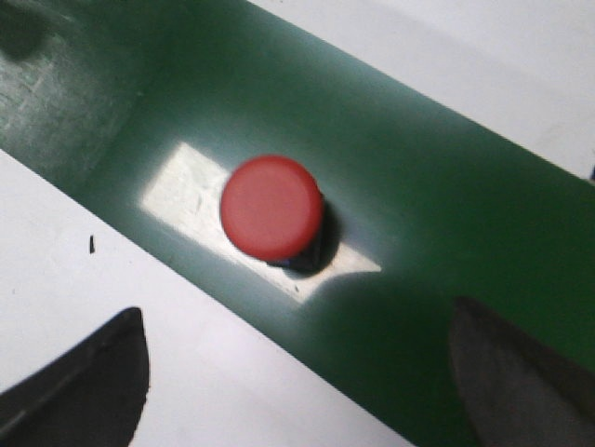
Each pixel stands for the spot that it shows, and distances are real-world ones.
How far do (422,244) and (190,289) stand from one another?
163 mm

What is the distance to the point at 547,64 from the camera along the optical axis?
288mm

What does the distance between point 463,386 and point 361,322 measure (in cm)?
10.6

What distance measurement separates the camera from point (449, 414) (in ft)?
0.663

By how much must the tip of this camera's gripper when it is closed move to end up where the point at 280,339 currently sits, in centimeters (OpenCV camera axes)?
(-1.1, 2.9, 10.3)

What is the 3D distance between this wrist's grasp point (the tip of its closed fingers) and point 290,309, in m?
0.105

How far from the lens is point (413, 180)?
0.219 meters

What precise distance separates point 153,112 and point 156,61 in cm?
2.9

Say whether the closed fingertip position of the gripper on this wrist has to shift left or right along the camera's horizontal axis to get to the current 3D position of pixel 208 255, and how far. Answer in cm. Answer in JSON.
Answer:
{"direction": "left", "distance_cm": 4.8}

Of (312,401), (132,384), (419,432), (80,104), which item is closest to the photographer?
(132,384)

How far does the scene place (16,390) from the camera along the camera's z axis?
7.8cm

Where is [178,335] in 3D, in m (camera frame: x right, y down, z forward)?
(-0.080, 0.080, 0.300)

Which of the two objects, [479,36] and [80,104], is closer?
[80,104]

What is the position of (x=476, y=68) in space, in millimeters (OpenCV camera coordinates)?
(112, -93, 294)

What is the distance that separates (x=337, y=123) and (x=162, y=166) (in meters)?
0.095

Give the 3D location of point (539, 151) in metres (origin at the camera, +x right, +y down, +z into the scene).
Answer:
(0.145, -0.038, 0.278)

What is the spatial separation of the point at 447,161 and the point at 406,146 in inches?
0.80

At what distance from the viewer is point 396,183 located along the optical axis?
22.0 centimetres

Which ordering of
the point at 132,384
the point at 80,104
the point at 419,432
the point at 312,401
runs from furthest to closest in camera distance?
the point at 312,401 → the point at 80,104 → the point at 419,432 → the point at 132,384

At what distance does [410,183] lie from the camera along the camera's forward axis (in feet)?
0.718

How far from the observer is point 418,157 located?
220mm

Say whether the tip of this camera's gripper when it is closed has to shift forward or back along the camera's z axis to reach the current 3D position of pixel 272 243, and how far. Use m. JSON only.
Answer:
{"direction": "forward", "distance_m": 0.041}

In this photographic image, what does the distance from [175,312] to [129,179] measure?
10.3 centimetres

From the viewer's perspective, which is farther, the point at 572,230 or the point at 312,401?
the point at 312,401

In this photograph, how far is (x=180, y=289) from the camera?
30.5 centimetres

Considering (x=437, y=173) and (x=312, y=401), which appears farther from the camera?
(x=312, y=401)

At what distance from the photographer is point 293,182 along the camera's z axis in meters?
0.161
